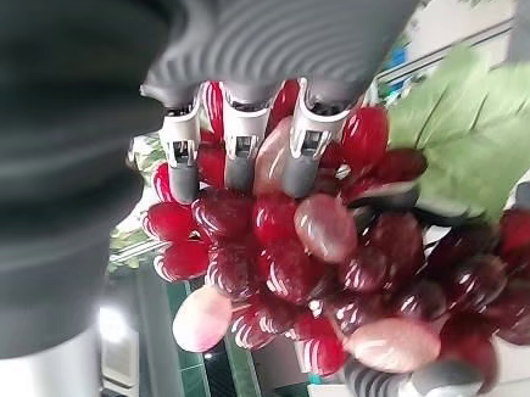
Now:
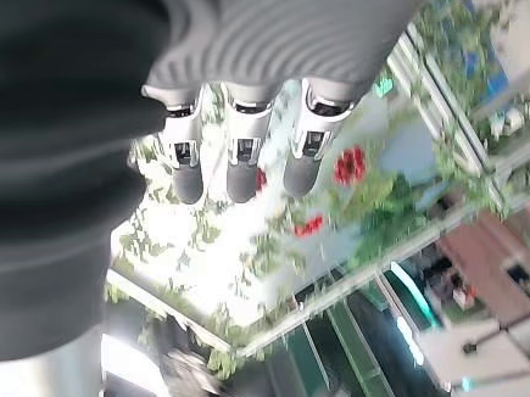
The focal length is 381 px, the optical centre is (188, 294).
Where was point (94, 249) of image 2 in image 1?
on the gripper
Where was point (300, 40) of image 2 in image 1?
on the gripper
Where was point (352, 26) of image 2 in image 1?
on the gripper
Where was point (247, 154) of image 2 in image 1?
on the gripper
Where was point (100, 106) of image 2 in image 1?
on the gripper
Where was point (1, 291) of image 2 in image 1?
on the gripper
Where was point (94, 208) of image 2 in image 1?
on the gripper
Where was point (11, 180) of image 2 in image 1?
on the gripper
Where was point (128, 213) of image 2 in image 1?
on the gripper
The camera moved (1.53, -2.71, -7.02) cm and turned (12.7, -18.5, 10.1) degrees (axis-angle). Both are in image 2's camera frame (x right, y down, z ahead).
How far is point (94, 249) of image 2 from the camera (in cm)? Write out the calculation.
In image 1: it moves with the camera, so can't triangulate
Depth by eye ≈ 6.7 cm
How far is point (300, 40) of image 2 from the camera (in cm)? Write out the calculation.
In image 1: it moves with the camera, so can't triangulate
Depth by eye ≈ 7.2 cm
